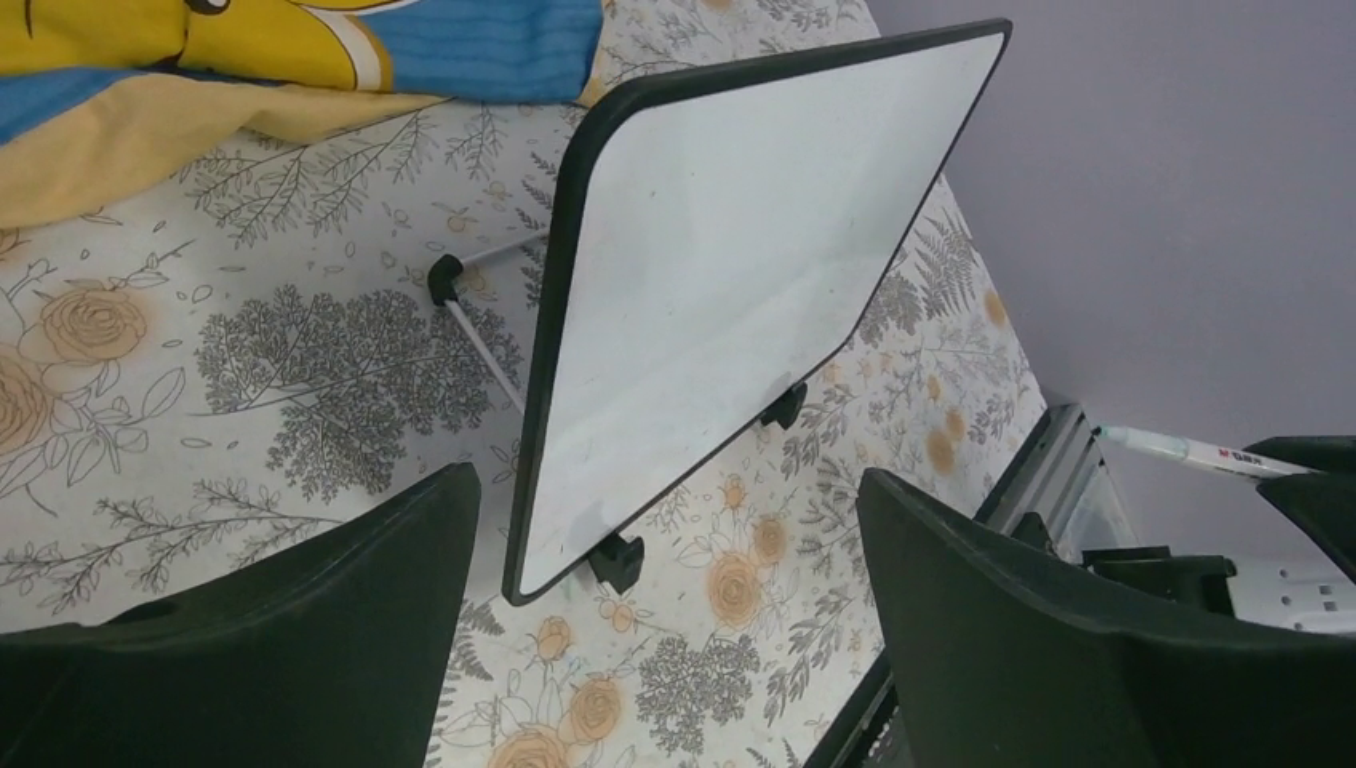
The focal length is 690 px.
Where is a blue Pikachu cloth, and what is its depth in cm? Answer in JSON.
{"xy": [240, 64], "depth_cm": 26.4}
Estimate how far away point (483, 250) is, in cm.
33.8
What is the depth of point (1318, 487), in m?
0.232
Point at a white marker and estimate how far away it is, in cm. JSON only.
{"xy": [1192, 456], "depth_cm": 23.8}
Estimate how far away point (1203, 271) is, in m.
0.649
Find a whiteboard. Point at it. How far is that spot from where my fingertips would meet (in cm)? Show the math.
Where the fingertips would meet: at (670, 478), depth: about 14.9 cm
Whiteboard: at (736, 272), depth: about 24.3 cm
Forward = object depth - fingertip depth = 24.3 - 14.9 = 9.4 cm
Right of the fingertips: about 2.2 cm
Down from the fingertips: about -6.1 cm
Total distance = sqrt(forward^2 + right^2 + down^2) = sqrt(9.4^2 + 2.2^2 + (-6.1)^2) = 11.4 cm
